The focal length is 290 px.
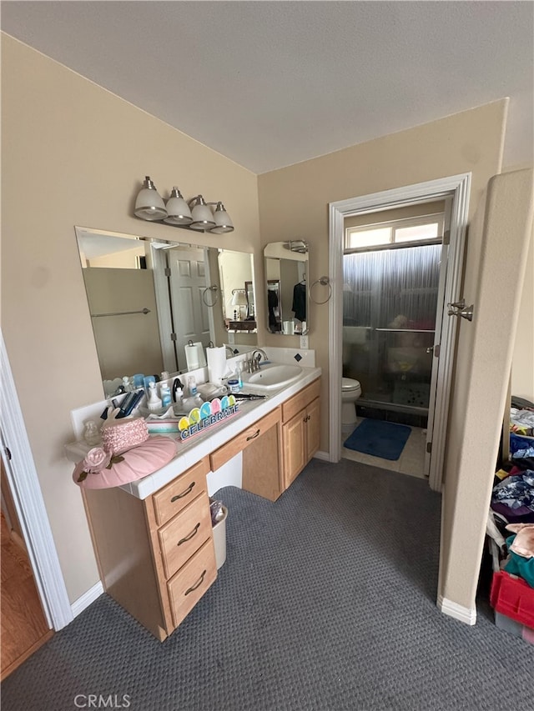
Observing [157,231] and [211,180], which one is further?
[211,180]

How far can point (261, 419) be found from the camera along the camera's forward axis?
1.73m

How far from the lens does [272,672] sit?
117 cm

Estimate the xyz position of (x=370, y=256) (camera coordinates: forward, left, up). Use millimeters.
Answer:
(3453, -1221, 1177)

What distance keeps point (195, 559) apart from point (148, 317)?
1.25m

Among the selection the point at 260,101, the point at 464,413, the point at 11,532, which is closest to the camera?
the point at 464,413

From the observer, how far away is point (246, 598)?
1.46m

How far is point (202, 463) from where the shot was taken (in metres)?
1.32

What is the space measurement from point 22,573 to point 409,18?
315 centimetres

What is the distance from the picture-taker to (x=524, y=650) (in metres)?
1.21

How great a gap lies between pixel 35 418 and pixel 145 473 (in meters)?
0.57

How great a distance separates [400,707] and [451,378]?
166 cm

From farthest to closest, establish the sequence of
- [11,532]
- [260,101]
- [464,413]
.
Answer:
1. [11,532]
2. [260,101]
3. [464,413]

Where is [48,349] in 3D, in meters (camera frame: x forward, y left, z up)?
(1.24, 0.93, 0.02)

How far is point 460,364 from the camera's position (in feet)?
5.87

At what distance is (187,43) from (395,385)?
134 inches

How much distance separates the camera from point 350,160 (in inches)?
78.8

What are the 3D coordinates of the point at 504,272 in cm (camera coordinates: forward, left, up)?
(100, -82, 29)

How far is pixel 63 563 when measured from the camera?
53.6 inches

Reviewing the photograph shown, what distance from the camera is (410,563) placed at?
1.60m

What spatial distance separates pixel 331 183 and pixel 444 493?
2.33 meters

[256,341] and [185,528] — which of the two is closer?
[185,528]

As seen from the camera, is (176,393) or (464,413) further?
(176,393)
